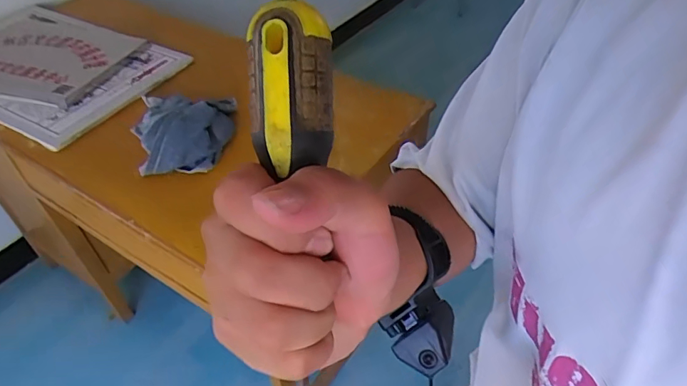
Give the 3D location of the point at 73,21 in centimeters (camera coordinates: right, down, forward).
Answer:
(-74.4, -47.5, 134.6)

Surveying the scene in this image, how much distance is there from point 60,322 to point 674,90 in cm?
183.7

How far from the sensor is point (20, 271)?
69.14 inches

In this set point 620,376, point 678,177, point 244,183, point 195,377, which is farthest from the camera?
point 195,377

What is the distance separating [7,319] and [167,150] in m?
1.188

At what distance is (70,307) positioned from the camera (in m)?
1.629

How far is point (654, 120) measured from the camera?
217 mm

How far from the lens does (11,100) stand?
107.4 centimetres

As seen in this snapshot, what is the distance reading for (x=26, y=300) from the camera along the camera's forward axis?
5.412ft

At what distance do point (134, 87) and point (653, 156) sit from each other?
1.147 m

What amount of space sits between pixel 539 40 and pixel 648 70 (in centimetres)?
6.6

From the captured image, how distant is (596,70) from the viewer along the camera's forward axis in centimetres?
24.8

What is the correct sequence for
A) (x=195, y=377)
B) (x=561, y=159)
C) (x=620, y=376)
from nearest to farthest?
(x=620, y=376), (x=561, y=159), (x=195, y=377)

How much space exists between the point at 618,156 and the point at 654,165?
1.8 cm

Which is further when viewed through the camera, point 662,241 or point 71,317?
point 71,317

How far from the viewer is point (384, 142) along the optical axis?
0.958m

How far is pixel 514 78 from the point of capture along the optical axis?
298 millimetres

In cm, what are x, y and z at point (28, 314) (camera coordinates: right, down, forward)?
(-105.1, 40.6, 163.0)

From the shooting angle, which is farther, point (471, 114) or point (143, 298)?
point (143, 298)

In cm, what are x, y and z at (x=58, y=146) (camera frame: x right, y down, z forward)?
(-58.0, -9.5, 99.4)

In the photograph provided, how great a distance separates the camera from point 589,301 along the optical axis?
0.240m

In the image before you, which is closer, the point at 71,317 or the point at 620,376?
the point at 620,376

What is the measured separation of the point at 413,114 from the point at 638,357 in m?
0.819
